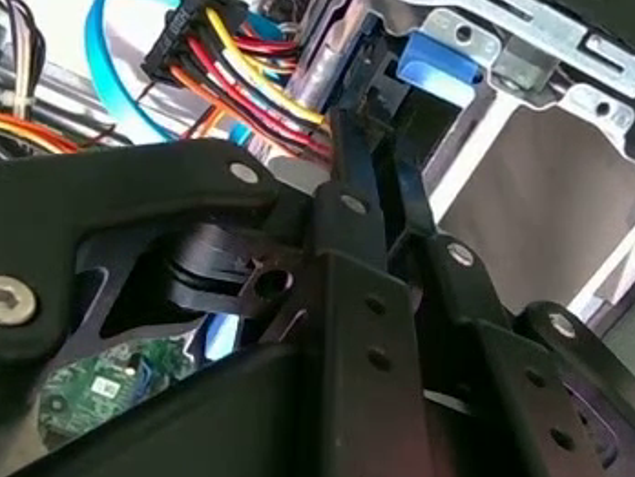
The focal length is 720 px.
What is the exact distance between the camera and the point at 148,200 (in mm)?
95

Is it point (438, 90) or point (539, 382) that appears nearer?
point (539, 382)

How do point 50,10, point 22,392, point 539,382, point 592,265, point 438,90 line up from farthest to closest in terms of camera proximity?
point 50,10 > point 592,265 > point 438,90 > point 539,382 > point 22,392

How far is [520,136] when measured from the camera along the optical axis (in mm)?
289

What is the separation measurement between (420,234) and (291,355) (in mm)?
48

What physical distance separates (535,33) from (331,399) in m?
0.094

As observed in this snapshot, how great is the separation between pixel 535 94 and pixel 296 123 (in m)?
0.053

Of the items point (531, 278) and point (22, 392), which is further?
point (531, 278)

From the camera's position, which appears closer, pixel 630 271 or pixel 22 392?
pixel 22 392

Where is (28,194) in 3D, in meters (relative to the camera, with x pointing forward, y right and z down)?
(0.085, -0.034, -0.005)

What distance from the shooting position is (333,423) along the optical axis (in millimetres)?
73

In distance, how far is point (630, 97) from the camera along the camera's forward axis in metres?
0.155

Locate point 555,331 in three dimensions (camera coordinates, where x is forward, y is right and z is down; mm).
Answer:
(117, 38, 15)

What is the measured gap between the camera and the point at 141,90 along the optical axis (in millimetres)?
320

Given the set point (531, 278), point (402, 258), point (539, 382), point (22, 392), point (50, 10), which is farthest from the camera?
point (50, 10)

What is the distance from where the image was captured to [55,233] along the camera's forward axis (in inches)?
3.23

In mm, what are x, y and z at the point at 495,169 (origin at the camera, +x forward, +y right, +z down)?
(301, 74, -29)

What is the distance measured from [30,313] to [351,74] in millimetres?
111

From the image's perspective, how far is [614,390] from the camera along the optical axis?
0.106 meters

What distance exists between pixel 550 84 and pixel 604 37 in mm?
19

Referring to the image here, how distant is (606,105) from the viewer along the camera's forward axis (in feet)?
0.513

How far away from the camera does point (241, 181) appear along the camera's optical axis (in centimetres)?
11.1
